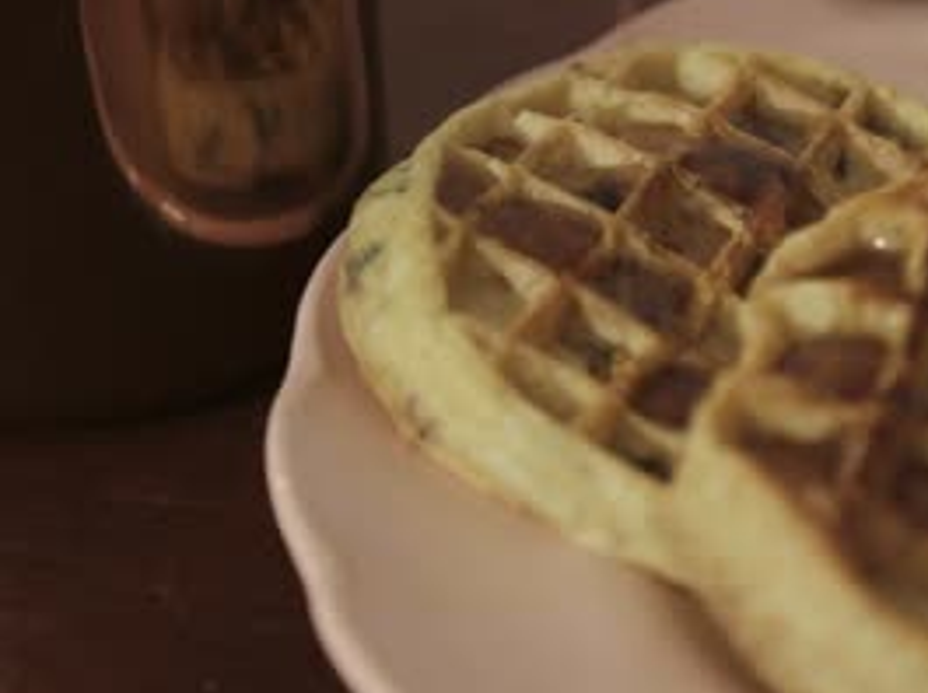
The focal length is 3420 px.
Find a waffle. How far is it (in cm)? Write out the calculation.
Location: (600, 264)
Endpoints: (404, 432), (831, 68)
Size in the image = √((831 - 404)² + (432 - 68)²) = 561 px
Actual size ≈ 7.4 cm
Depth = focal length · actual size / size in the image = 3420 · 7.4 / 561 = 45.1 cm
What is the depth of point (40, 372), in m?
0.471
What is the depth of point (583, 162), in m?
0.471
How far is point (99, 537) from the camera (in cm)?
46.8
